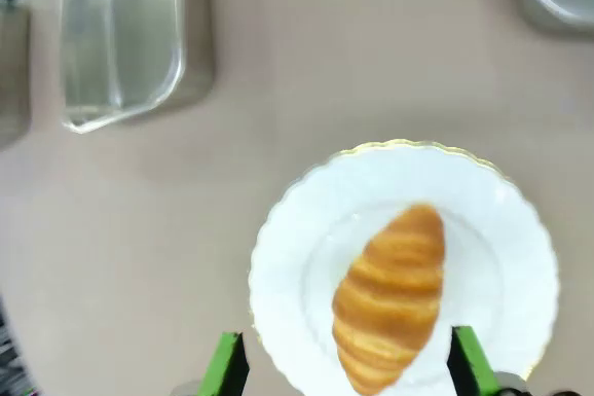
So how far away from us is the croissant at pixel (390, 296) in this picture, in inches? 8.5 in or so.
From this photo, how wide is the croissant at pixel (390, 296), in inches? It measures about 2.6 in.
